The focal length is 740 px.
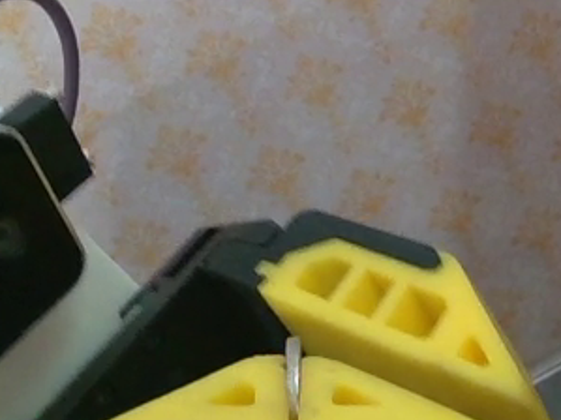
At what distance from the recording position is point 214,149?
0.682 meters

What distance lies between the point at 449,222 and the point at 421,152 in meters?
0.080

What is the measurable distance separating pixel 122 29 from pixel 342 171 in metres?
0.244

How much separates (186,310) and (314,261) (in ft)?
0.105

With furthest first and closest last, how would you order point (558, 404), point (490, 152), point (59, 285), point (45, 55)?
point (490, 152) > point (558, 404) > point (45, 55) > point (59, 285)

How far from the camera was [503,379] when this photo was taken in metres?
0.127

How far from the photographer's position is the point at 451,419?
3.03 inches

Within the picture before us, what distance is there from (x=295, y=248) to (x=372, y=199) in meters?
0.559

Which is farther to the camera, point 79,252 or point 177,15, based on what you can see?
point 177,15

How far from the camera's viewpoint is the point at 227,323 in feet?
0.583

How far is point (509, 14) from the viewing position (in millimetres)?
683

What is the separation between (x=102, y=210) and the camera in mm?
685

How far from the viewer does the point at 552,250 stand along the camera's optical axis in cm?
77.1

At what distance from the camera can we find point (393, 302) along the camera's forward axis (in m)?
0.147

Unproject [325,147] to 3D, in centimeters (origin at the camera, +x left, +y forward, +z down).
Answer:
(-4.3, 69.8, -6.1)

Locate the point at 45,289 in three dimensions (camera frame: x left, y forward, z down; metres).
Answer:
(0.048, 0.154, 0.016)

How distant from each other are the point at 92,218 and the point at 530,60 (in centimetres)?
44.5

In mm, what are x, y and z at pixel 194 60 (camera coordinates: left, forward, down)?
(78, 653, -135)

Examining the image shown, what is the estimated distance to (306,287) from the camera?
0.161 metres

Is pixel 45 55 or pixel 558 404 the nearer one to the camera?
pixel 45 55

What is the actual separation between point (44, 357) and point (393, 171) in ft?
1.876

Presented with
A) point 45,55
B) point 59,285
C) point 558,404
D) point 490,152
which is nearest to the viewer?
point 59,285

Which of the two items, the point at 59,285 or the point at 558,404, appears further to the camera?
the point at 558,404
